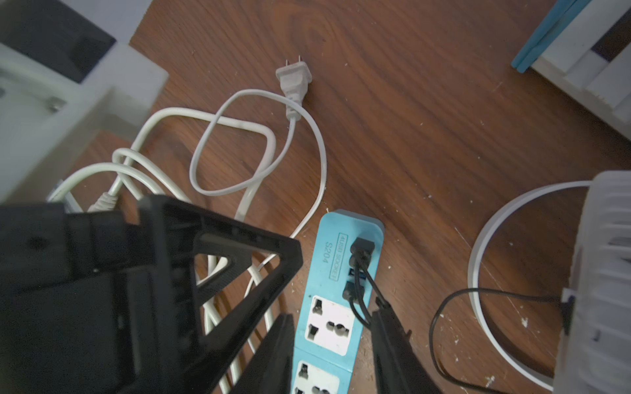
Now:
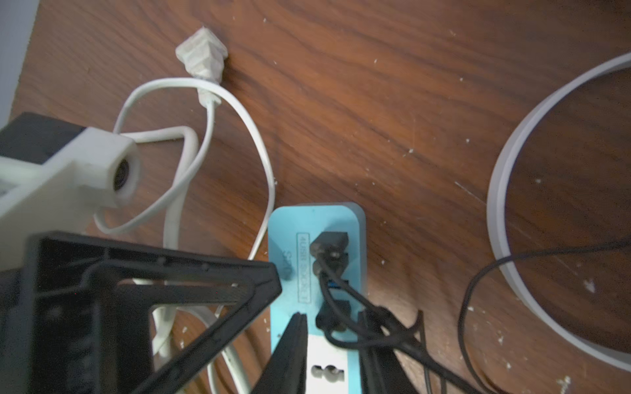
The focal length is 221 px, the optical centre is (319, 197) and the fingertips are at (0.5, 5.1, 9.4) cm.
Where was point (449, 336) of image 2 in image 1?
[422, 330]
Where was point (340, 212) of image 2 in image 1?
[372, 227]
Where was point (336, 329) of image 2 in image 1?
[355, 302]
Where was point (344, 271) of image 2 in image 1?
[368, 267]
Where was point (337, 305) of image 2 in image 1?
[359, 288]
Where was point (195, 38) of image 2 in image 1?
[293, 66]
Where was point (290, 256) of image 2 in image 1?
[331, 246]
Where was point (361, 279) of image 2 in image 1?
[374, 275]
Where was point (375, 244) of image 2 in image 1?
[386, 253]
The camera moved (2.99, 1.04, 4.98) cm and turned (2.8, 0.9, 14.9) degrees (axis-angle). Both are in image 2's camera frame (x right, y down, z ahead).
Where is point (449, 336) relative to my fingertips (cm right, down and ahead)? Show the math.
In image 1: (422, 330)
Lens distortion: small, but non-square pixels can throw off triangulation
Depth by eye ≈ 12.3 cm
Right of the camera ≈ 7.2 cm
Down from the camera ≈ 7.2 cm
From the fingertips = (right, down, depth) - fingertips = (7.2, 7.2, 12.3) - (0.5, 5.1, 9.4) = (6.7, 2.1, 2.9) cm
Between the fingers? no
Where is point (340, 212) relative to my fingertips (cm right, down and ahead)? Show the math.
In image 1: (372, 227)
Lens distortion: small
Corrected for the turn = (372, 227) rotated by (-2.8, -0.9, -14.9) degrees = (376, 224)
Shift in x = 376 - 340 = 36 px
Pixels from centre = 376 - 319 = 57 px
Depth = (focal length · move right - pixels from centre · move ahead) / shift = (221 · 2.99 - 57 · 4.98) / 36 = (660.79 - 283.86) / 36 = 376.93 / 36 = 10.5 cm
Right of the camera = (x - centre x) · depth / focal length = (340 - 319) · 10.5 / 221 = 1.0 cm
Down from the camera = (y - centre y) · depth / focal length = (212 - 197) · 10.5 / 221 = 0.7 cm
From the fingertips = (right, down, depth) - fingertips = (1.0, 0.7, 10.5) - (0.5, 5.1, 9.4) = (0.5, -4.4, 1.1) cm
Between the fingers? no
